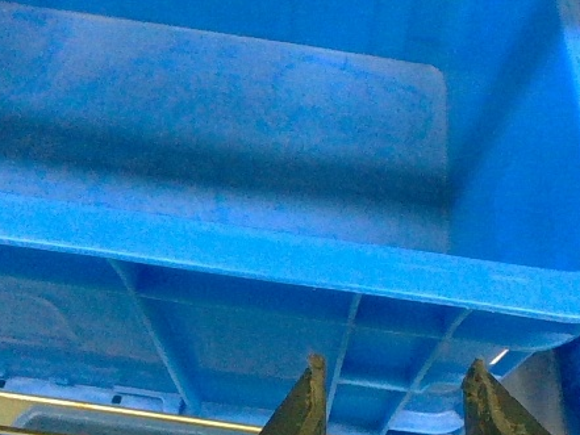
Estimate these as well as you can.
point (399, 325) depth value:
148 mm
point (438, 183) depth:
367 mm
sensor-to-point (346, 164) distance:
377 mm
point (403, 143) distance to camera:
389 mm
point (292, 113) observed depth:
406 mm
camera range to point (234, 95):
416 mm
